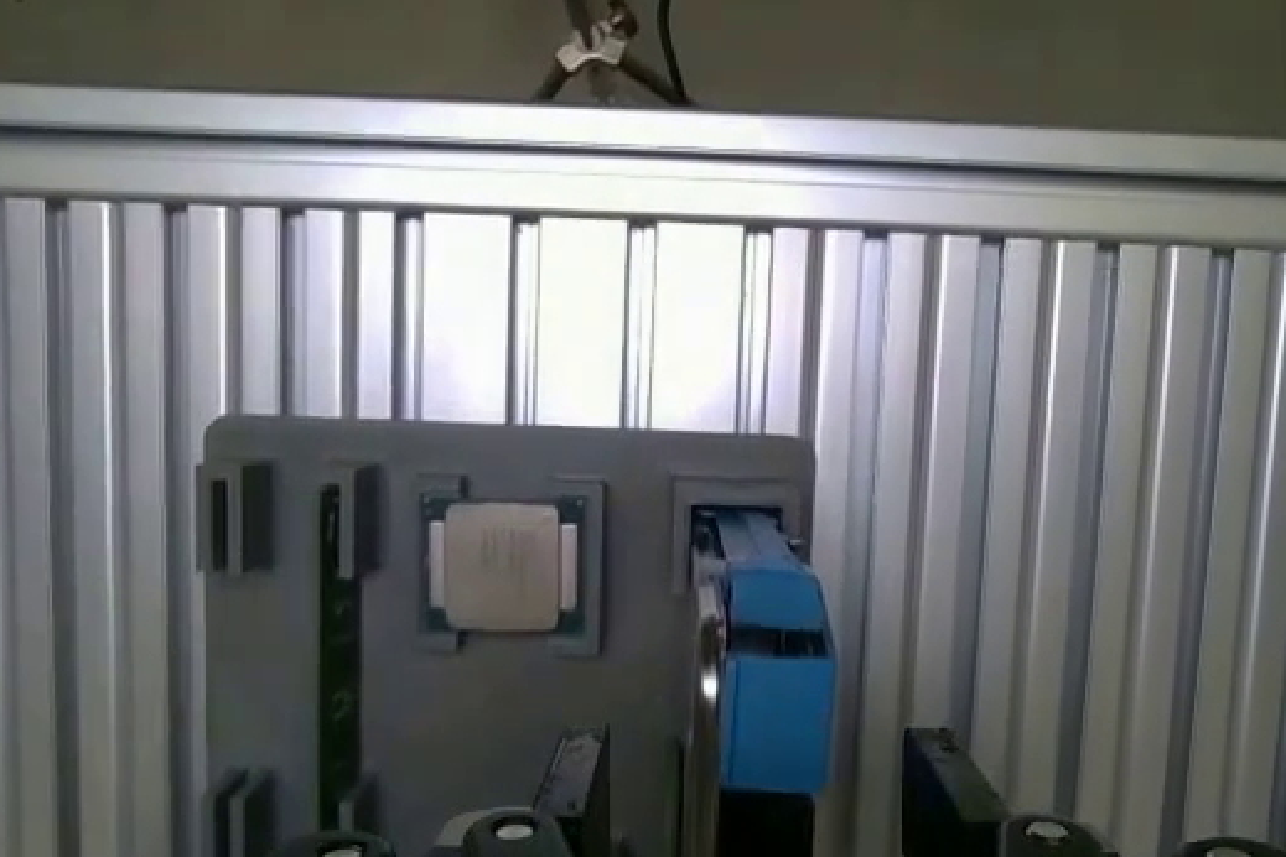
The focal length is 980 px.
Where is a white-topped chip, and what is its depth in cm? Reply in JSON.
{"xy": [501, 546], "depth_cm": 31.9}
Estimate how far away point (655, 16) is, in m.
1.089
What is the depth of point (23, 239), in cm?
32.9
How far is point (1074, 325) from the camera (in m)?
0.335
